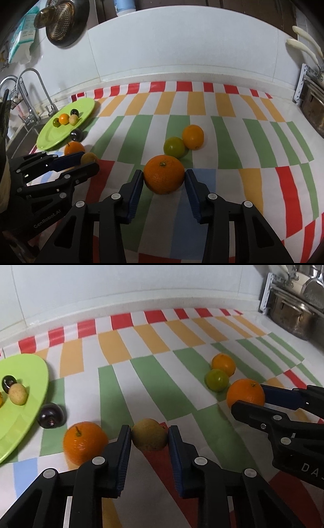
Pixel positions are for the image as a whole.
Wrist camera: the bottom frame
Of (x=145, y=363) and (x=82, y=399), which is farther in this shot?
(x=145, y=363)

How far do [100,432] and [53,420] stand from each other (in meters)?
0.059

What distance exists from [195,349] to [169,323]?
10.5 cm

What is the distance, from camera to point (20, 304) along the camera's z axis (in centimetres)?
19.7

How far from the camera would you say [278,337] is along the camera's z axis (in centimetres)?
33.0

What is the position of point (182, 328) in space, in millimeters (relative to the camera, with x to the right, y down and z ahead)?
(42, -138, 315)

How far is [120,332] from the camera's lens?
11.34 inches

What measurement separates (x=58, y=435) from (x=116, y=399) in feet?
0.253

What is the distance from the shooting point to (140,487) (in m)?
0.124

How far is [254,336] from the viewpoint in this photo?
0.327m

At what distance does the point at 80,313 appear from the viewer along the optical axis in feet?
0.890

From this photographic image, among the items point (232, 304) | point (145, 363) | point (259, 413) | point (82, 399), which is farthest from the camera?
point (232, 304)

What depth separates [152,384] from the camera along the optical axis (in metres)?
0.203

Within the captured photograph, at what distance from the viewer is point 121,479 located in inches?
2.93

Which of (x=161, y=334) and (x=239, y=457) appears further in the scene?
(x=161, y=334)

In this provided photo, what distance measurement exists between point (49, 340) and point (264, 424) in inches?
14.13

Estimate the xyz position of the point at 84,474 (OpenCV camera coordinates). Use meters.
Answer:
(-0.035, 0.036, 0.064)

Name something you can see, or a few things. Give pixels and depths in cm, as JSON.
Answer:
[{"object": "striped cloth", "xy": [167, 391], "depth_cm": 19.8}, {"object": "small yellow-brown fruit", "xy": [149, 434], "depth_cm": 11.2}, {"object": "dark plum", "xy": [51, 415], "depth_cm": 13.9}]
